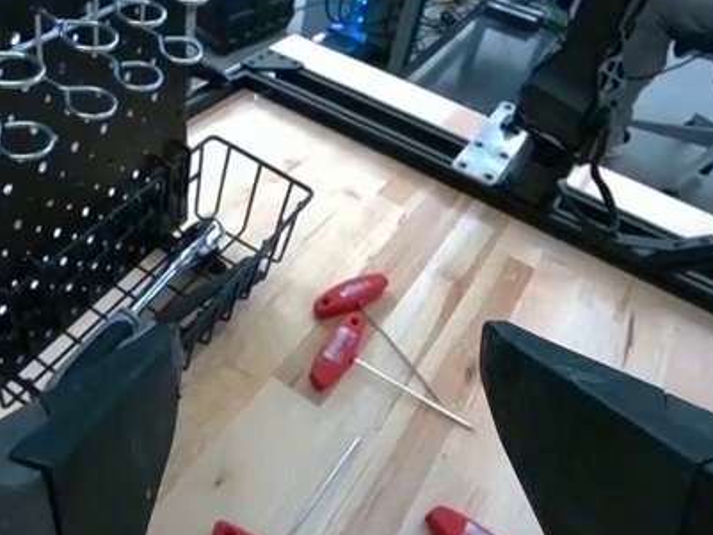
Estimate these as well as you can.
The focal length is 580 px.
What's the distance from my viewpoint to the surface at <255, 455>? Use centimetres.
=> 39 centimetres.
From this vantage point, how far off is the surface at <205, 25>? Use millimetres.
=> The surface at <205, 25> sits about 2412 millimetres away.
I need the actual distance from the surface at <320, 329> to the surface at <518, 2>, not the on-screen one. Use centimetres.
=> Roughly 293 centimetres in a straight line.
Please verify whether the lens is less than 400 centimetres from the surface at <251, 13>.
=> yep
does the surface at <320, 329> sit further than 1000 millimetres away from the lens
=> nope
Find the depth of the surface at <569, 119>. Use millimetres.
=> 548 millimetres, roughly.
